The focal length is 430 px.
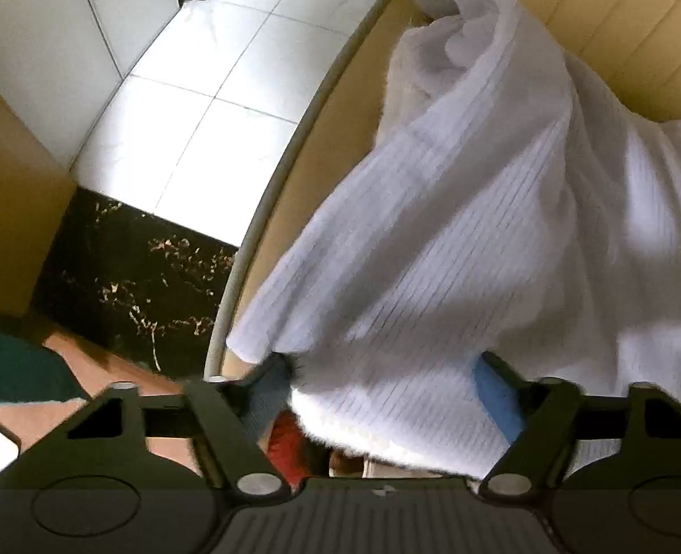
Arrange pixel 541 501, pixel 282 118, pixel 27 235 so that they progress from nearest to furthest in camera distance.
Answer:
1. pixel 541 501
2. pixel 27 235
3. pixel 282 118

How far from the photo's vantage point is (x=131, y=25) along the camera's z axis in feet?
2.560

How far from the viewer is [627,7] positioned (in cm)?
24.8

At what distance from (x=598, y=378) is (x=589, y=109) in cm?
16.0

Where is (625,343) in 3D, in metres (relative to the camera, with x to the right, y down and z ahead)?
(0.129, 0.032, 0.166)

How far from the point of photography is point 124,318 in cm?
75.3

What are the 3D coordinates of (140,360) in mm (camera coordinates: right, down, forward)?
(-376, 157, 741)

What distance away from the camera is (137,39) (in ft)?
2.728

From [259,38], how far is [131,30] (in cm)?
31.6

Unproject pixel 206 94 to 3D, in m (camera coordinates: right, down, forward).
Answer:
(-0.305, -0.397, 0.871)

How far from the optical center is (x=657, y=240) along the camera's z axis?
18.6cm

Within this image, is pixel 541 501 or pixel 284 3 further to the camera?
pixel 284 3

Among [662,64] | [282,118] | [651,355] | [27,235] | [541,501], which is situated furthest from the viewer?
[282,118]

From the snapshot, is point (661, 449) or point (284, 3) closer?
point (661, 449)

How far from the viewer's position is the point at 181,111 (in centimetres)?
85.6

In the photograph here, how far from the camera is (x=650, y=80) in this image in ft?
0.939

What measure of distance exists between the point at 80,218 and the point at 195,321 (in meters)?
0.339

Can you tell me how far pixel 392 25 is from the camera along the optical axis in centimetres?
22.2

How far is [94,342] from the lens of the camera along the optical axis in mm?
734

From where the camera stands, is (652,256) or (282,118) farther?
(282,118)

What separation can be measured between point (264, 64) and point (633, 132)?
0.879m

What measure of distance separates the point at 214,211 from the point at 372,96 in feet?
2.180

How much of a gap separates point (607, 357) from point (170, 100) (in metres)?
0.955
